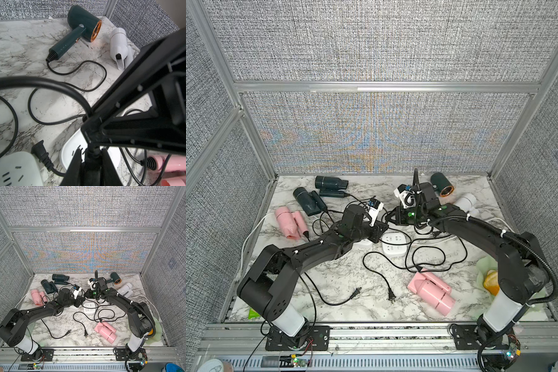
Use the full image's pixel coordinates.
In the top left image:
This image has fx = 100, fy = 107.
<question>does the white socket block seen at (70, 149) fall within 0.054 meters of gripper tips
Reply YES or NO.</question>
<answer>NO</answer>
